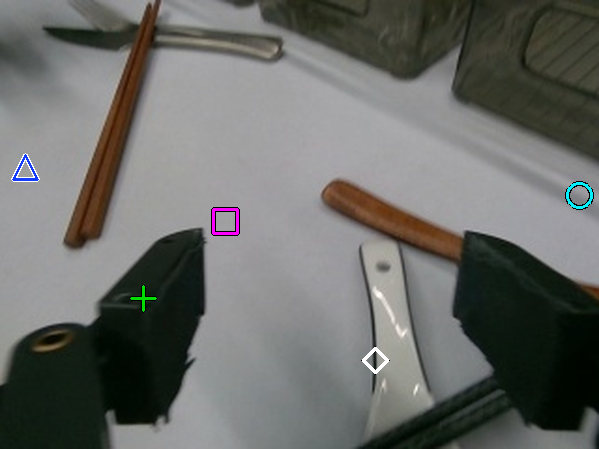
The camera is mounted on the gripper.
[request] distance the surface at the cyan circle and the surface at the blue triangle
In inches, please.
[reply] about 11.9 inches
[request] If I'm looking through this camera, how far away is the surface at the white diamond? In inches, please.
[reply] about 5.5 inches
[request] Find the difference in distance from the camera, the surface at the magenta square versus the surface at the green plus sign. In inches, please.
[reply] about 5.2 inches
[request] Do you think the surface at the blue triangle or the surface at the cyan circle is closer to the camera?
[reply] the surface at the cyan circle
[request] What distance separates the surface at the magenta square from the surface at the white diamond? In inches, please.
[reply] about 3.9 inches
